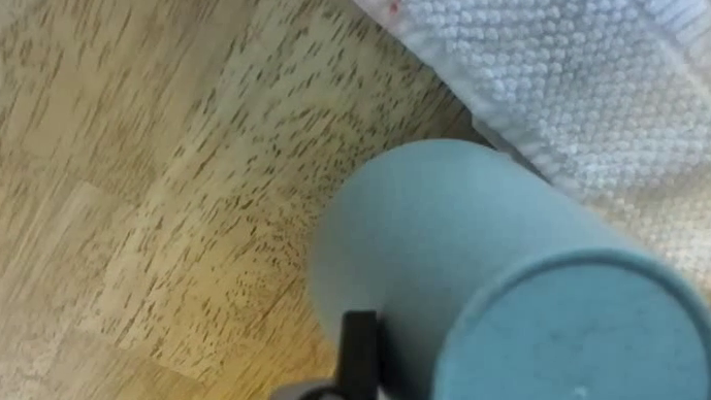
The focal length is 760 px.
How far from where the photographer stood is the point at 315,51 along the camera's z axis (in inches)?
10.14

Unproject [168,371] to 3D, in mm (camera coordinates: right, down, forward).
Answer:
(-90, 84, 366)

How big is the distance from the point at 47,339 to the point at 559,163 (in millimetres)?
248

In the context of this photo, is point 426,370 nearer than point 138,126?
Yes

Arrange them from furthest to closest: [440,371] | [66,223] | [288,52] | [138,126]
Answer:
[66,223] > [138,126] > [288,52] > [440,371]

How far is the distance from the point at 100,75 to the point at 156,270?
0.299ft

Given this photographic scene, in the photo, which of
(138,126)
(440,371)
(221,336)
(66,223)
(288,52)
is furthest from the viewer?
(221,336)

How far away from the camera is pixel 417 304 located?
137 mm

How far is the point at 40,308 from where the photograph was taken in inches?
13.62

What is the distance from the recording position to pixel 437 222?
15.5cm

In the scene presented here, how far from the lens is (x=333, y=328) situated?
0.656ft

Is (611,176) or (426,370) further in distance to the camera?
(611,176)

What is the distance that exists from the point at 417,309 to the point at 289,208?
0.17 meters

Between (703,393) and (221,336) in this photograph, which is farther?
(221,336)

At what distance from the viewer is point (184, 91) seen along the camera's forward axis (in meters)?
0.27

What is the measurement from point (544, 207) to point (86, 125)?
19.5cm

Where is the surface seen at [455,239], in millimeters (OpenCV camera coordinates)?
(19, 8, 143)

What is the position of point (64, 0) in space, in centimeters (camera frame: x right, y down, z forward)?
(-9.4, -6.4, 25.5)

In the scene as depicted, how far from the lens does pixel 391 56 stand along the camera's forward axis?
0.841ft

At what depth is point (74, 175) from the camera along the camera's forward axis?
0.30 meters

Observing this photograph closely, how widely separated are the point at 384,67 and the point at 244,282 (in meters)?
0.12

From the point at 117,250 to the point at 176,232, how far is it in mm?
29

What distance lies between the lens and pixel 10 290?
1.119 ft
